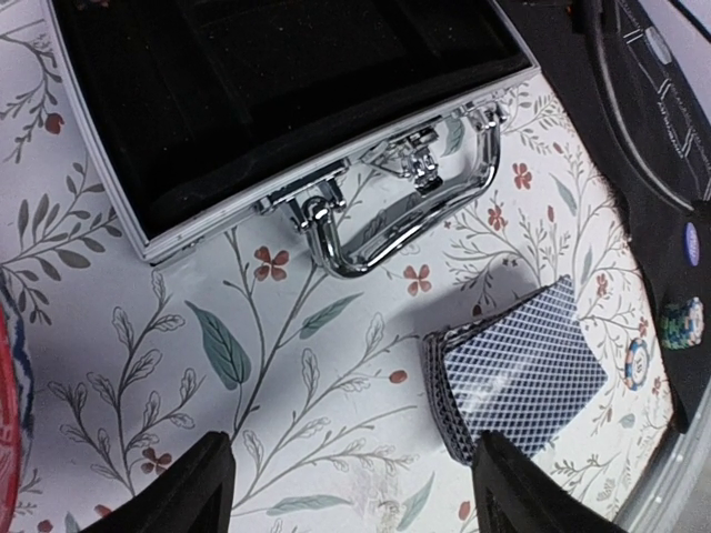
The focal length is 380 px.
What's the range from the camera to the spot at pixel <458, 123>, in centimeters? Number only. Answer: 18.0
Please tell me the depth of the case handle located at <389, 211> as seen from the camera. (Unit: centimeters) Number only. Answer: 15.9
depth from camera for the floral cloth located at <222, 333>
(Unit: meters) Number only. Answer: 0.128
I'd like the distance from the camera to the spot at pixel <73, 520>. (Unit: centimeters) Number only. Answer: 9.4
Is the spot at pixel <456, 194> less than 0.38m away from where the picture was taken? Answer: Yes
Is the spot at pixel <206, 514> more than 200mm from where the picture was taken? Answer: No
